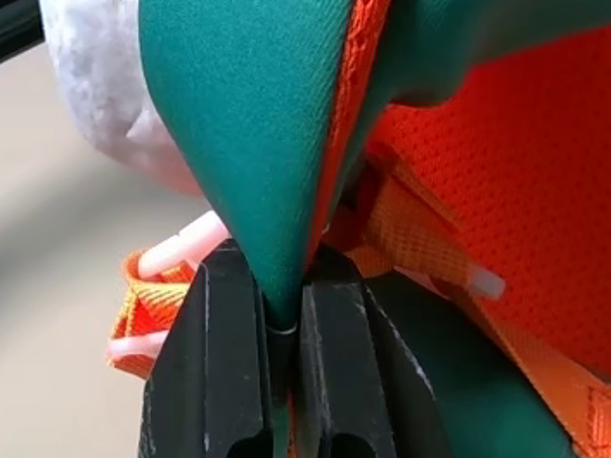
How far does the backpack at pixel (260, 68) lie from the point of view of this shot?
Roughly 3.7 in from the viewpoint.

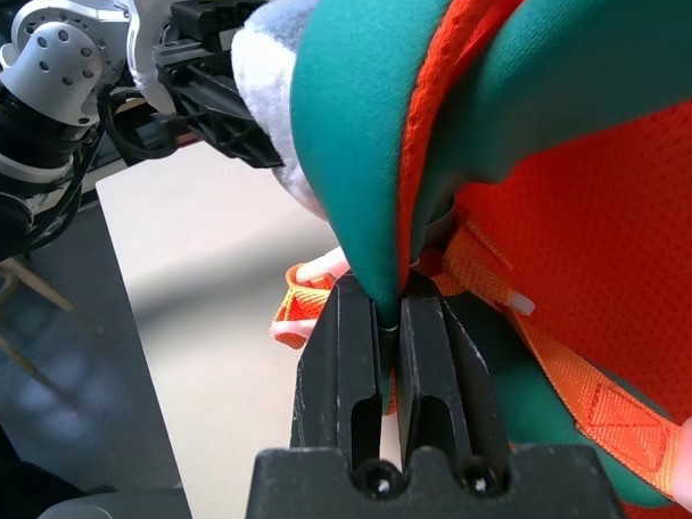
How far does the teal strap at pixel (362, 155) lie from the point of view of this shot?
Roughly 3.6 in from the viewpoint.

